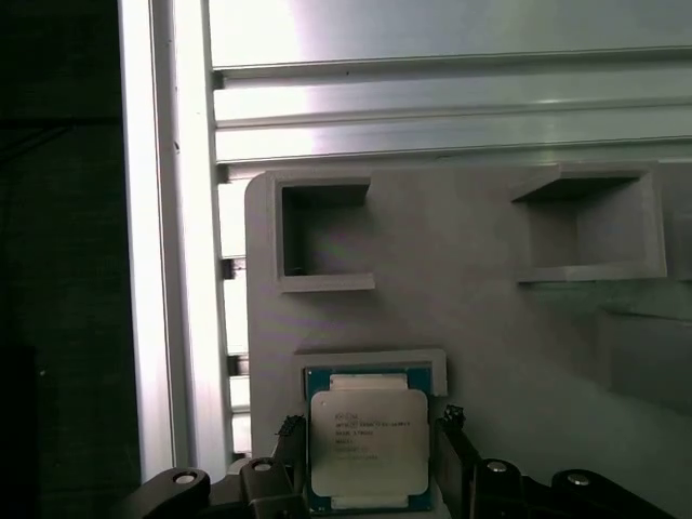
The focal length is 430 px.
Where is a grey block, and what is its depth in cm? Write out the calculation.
Pixel: (595, 216)
Edges: (528, 226), (662, 218)
Apparent size = sqrt((662 - 528)^2 + (226 - 218)^2) = 134 px
Physical size: about 4.7 cm
Depth = focal length * physical size / apparent size = 430 * 4.7 / 134 = 15.1 cm
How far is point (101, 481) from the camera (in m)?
0.990
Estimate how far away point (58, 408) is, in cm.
99.2
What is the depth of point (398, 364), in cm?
15.9
